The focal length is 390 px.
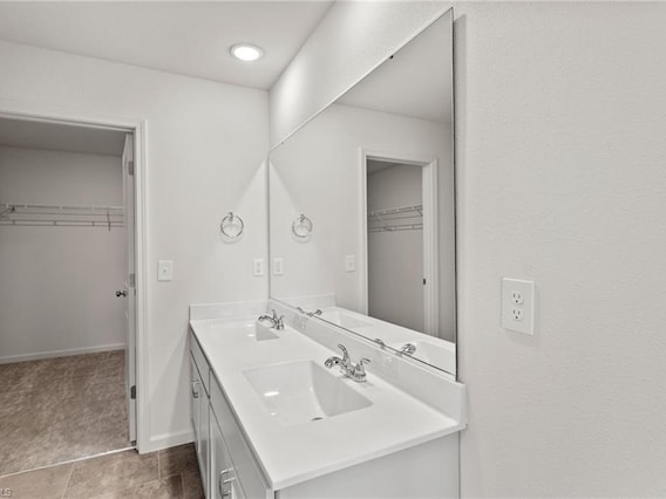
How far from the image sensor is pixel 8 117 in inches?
81.7

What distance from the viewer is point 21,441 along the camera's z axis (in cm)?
247

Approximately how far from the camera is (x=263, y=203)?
262 cm

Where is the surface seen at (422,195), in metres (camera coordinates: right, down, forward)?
(0.28, -0.17, 1.24)

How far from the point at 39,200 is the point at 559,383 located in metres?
5.03

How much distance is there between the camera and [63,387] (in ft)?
11.2

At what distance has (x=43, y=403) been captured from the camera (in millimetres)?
3063

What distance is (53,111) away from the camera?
2.10m

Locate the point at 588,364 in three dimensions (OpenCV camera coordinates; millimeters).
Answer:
(505, 228, 773)

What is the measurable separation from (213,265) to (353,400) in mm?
1507

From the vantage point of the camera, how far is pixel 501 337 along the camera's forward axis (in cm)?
97

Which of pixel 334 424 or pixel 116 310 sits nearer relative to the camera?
pixel 334 424

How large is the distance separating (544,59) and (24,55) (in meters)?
2.45

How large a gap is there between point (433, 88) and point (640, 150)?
0.63 metres

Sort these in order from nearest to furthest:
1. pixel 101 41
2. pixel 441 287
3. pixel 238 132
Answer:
pixel 441 287, pixel 101 41, pixel 238 132

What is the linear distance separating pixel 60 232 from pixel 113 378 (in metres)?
1.82

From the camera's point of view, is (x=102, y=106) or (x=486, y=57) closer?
(x=486, y=57)

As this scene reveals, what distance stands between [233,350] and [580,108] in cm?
152

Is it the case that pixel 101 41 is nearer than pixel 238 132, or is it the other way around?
pixel 101 41

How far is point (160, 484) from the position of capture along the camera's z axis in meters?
2.03

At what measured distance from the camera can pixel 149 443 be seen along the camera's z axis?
2339mm

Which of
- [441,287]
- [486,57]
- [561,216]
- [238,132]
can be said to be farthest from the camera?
[238,132]

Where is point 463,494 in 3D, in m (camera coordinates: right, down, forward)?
(0.37, 0.69, 1.10)
